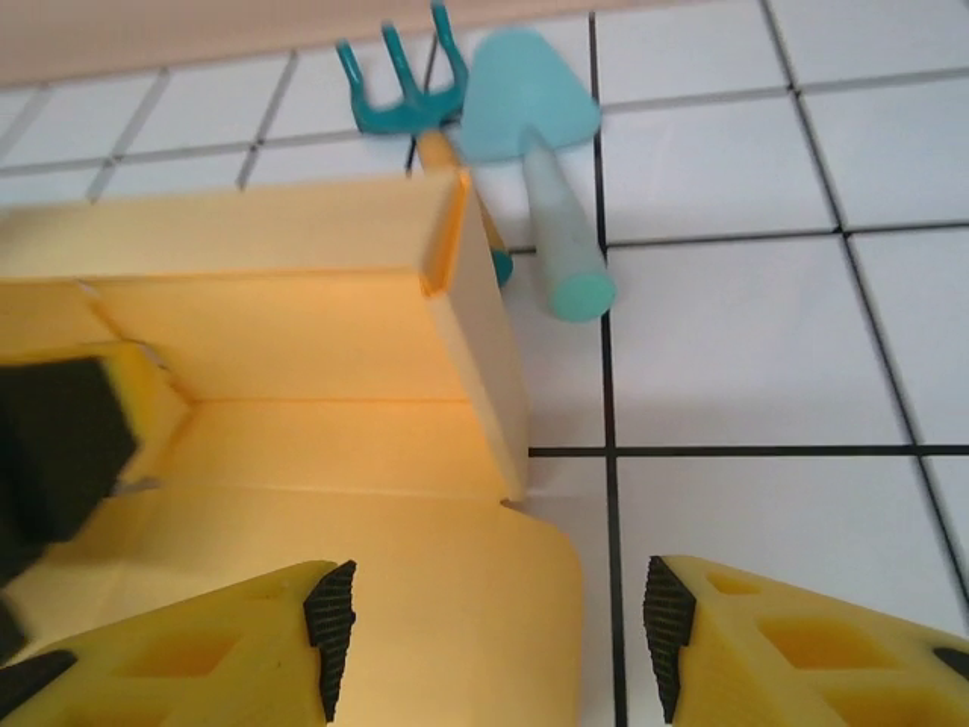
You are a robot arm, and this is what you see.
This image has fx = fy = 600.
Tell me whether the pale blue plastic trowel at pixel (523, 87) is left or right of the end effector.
right

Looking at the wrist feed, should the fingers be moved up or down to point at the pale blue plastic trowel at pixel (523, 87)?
up

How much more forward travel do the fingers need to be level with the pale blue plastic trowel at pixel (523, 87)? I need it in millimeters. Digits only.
281

